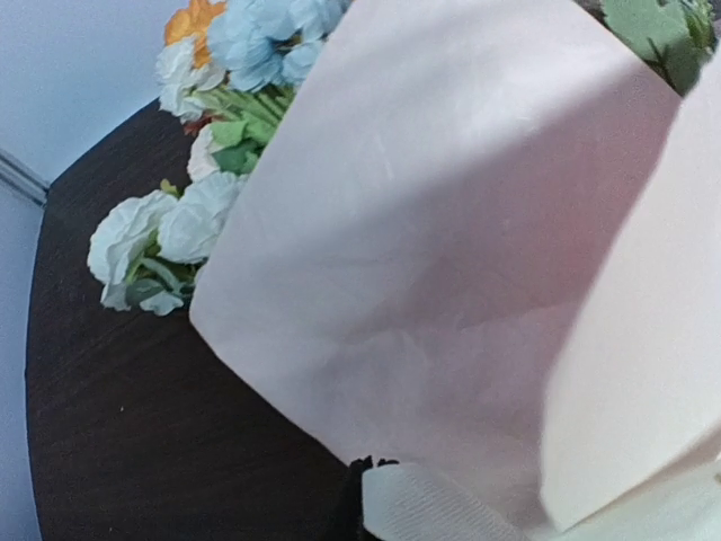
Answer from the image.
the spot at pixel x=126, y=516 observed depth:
176 mm
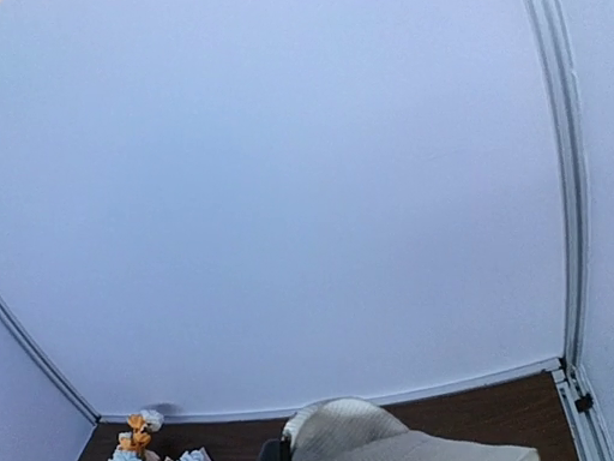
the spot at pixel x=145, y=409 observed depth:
874 mm
